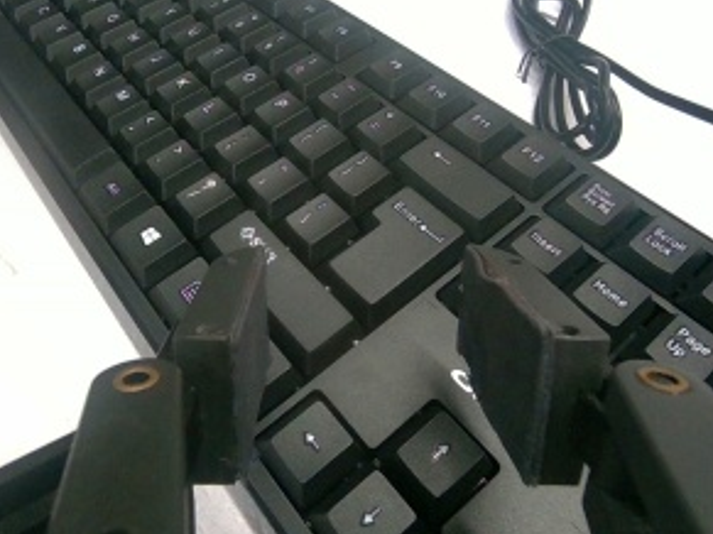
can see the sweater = Nope
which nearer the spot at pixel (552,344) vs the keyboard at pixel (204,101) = The spot at pixel (552,344)
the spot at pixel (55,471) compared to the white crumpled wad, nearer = Not visible
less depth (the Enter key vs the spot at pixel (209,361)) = The spot at pixel (209,361)
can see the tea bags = Nope
